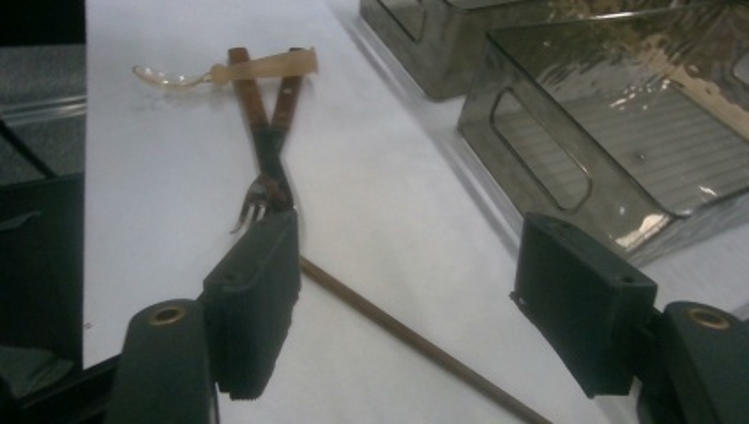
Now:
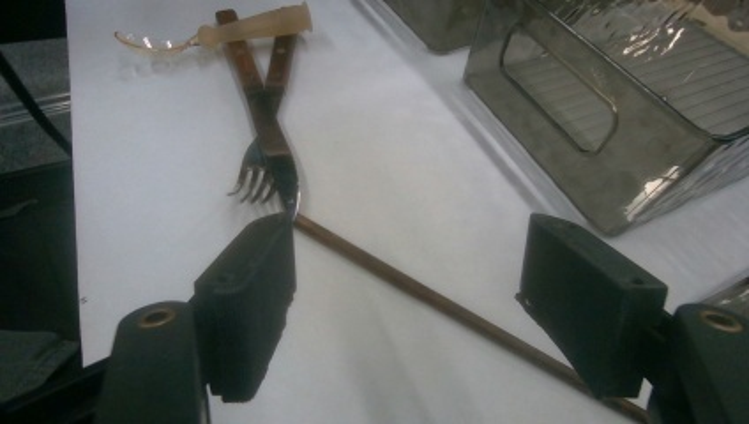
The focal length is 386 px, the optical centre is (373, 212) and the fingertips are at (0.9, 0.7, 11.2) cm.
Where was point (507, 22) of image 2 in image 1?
[499, 81]
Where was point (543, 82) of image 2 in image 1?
[529, 134]
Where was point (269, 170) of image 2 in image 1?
[270, 207]
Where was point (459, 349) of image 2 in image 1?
[437, 391]
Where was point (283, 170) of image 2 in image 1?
[283, 209]
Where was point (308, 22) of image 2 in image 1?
[315, 65]
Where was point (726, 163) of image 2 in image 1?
[689, 229]
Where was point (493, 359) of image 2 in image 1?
[468, 401]
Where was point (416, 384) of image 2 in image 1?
[394, 422]
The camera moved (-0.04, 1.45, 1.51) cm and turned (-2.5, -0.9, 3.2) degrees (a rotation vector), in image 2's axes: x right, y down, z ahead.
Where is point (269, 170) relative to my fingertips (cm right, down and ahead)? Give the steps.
Same point in image 1: (270, 207)
Lens distortion: small
With the camera's turn undone = (270, 207) rotated by (2.5, 0.9, -3.2) degrees = (276, 196)
Disparity in y = 196 − 170 = 26 px
Pixels from centre = 196 − 212 = -16 px
Depth = (focal length × move down − pixels from centre × move ahead) ÷ disparity = (386 × 1.45 − (-16) × 1.51) ÷ 26 = (559.7 − (-24.16)) ÷ 26 = 583.86 ÷ 26 = 22.5 cm
Right of the camera = (x − centre x) × depth ÷ focal length = (269 − 373) × 22.5 ÷ 386 = -6.1 cm
Down from the camera = (y − centre y) × depth ÷ focal length = (170 − 212) × 22.5 ÷ 386 = -2.4 cm
Offset = (right, down, depth) − fingertips = (-6.1, -2.4, 22.5) − (0.9, 0.7, 11.2) = (-7.0, -3.1, 11.3) cm
Would closing now pinch that exact spot? no
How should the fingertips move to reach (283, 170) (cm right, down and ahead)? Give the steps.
Same point in image 1: (283, 209)
Lens distortion: small
With the camera's turn undone = (283, 209) rotated by (2.5, 0.9, -3.2) degrees = (289, 197)
Disparity in y = 197 − 170 = 27 px
Pixels from centre = 197 − 212 = -15 px
Depth = (focal length × move down − pixels from centre × move ahead) ÷ disparity = (386 × 1.45 − (-15) × 1.51) ÷ 27 = (559.7 − (-22.65)) ÷ 27 = 582.35 ÷ 27 = 21.6 cm
Right of the camera = (x − centre x) × depth ÷ focal length = (283 − 373) × 21.6 ÷ 386 = -5.0 cm
Down from the camera = (y − centre y) × depth ÷ focal length = (170 − 212) × 21.6 ÷ 386 = -2.4 cm
Offset = (right, down, depth) − fingertips = (-5.0, -2.4, 21.6) − (0.9, 0.7, 11.2) = (-5.9, -3.1, 10.4) cm
Would closing now pinch that exact spot? no
